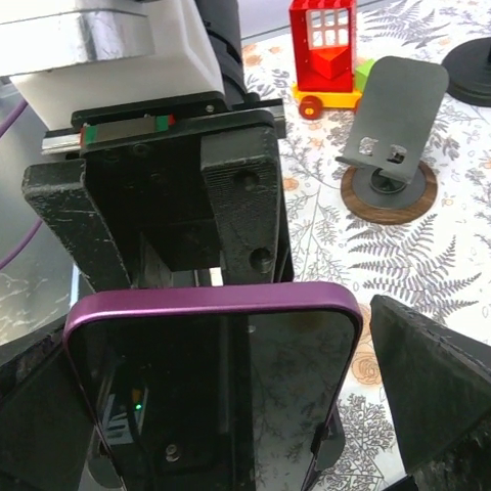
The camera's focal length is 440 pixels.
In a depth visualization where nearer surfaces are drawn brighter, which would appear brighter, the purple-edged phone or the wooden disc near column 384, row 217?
the purple-edged phone
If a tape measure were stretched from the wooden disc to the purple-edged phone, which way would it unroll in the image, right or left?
left
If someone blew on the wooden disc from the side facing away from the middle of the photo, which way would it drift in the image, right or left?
left
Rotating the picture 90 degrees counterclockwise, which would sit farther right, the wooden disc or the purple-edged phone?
the purple-edged phone
